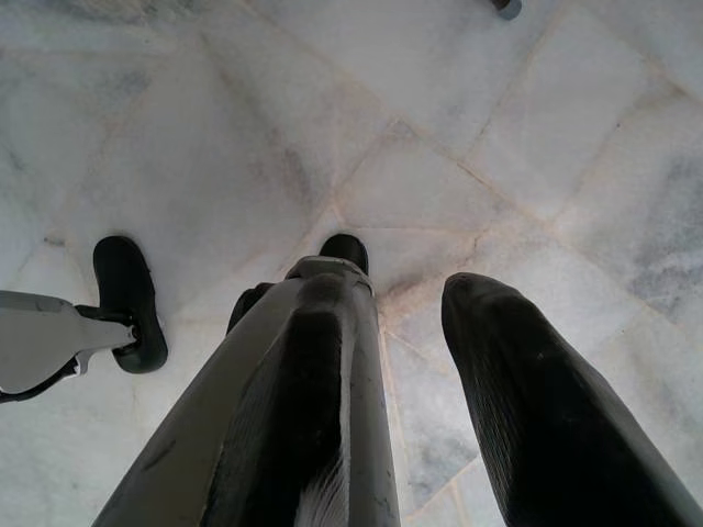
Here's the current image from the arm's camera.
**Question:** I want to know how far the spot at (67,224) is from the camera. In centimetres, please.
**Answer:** 64.6cm

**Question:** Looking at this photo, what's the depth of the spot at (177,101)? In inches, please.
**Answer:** 24.7in

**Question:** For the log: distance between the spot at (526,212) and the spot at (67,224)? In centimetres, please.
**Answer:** 65.7cm

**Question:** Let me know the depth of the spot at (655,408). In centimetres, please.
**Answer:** 61.6cm

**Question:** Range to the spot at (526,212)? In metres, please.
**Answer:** 0.610m

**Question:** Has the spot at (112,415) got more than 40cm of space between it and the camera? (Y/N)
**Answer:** Y

